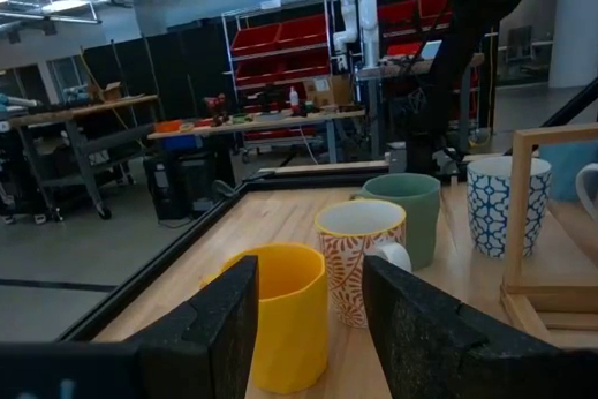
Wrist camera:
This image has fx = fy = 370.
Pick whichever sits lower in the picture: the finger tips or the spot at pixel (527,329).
the spot at pixel (527,329)
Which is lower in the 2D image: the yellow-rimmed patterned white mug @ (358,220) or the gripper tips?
the gripper tips
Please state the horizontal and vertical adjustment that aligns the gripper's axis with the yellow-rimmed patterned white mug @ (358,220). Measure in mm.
right 62 / down 77
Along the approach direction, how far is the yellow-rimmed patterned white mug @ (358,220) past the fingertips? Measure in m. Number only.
0.240
